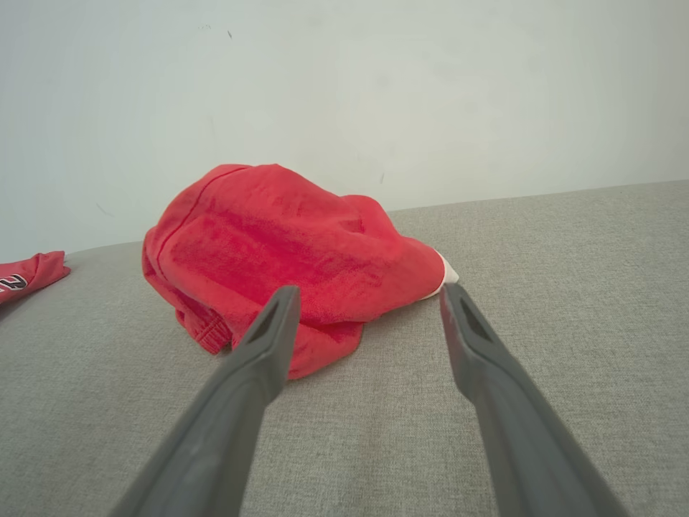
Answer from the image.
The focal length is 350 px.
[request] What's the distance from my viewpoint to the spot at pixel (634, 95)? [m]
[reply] 0.446 metres.
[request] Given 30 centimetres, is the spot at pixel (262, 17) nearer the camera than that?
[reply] No.
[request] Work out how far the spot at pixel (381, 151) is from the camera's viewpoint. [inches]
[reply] 22.6 inches.
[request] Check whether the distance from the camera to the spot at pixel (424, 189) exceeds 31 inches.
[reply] No.
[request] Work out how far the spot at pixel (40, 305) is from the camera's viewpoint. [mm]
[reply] 415 millimetres.
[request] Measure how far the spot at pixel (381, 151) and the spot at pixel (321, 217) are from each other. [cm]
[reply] 38.8 centimetres.
